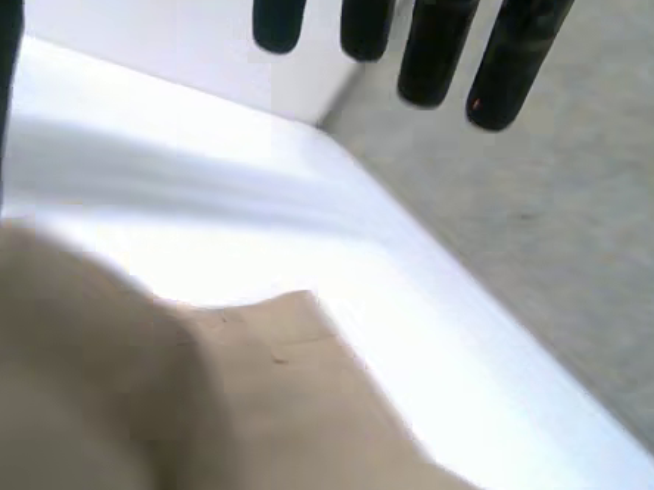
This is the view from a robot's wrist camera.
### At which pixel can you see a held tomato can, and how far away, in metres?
not in view

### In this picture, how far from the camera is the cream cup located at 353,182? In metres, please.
not in the image

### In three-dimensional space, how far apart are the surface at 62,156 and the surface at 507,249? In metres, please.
0.542

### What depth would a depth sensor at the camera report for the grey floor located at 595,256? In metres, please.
0.678

